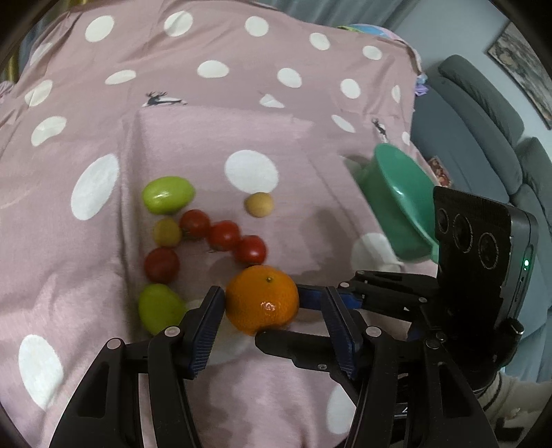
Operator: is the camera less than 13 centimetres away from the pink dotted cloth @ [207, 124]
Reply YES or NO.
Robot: NO
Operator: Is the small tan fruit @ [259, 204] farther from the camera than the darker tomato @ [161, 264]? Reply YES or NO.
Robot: YES
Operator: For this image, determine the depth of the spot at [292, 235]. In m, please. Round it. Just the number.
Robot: 0.23
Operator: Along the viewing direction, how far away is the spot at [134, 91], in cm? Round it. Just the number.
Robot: 24
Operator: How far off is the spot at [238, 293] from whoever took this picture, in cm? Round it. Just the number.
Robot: 11
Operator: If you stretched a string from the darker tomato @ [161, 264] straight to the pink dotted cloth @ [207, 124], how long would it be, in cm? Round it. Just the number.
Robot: 19
